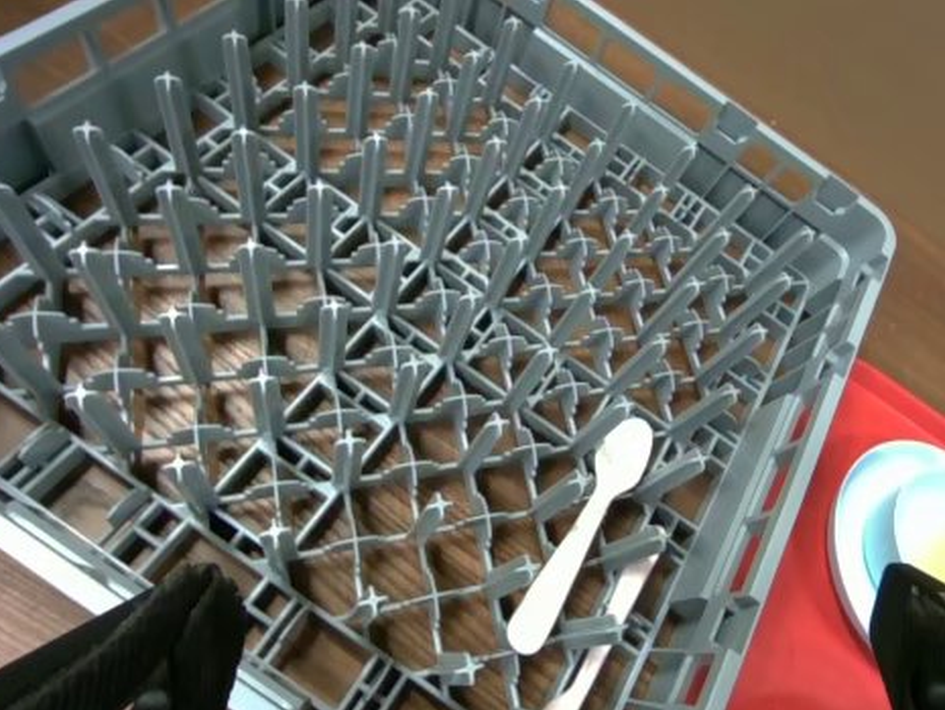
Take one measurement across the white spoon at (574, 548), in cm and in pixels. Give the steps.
Actual size: about 15.5 cm
Opposite edges: (521, 654), (640, 420)
Size in the image = sqrt((640 - 521)^2 + (654 - 420)^2) = 263 px
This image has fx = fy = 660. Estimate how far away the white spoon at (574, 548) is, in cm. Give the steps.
Depth = focal length * actual size / size in the image = 660 * 15.5 / 263 = 38.9 cm
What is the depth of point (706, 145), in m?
0.52
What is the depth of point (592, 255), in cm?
50.4
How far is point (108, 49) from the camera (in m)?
0.41
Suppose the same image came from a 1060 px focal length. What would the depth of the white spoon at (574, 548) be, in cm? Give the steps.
Depth = focal length * actual size / size in the image = 1060 * 15.5 / 263 = 62.5 cm
